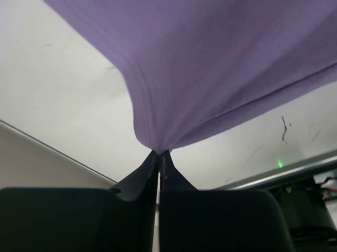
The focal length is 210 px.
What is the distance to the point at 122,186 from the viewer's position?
0.080m

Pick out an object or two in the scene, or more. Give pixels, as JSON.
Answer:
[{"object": "pinched hem", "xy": [158, 144]}]

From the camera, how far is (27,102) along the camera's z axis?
0.790 feet

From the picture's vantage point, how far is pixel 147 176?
3.61 inches

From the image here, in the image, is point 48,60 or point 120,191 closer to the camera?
point 120,191

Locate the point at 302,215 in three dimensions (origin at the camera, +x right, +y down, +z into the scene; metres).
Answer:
(0.170, 0.111, 0.258)

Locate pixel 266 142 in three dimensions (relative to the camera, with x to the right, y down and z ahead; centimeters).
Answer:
(11.9, 1.8, 24.9)

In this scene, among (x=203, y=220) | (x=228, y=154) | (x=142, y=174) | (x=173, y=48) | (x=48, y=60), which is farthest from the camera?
(x=228, y=154)

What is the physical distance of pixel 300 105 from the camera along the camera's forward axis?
205mm

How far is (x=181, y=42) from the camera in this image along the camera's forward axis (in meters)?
0.164

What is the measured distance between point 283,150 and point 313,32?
147 millimetres

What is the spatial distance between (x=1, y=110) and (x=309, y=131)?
366 millimetres

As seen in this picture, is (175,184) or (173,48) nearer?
(175,184)

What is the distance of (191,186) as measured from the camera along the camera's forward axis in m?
0.082

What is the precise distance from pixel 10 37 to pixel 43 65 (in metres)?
0.032

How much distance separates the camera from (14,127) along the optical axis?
0.277 meters

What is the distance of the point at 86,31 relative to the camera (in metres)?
0.172

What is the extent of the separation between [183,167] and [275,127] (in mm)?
138
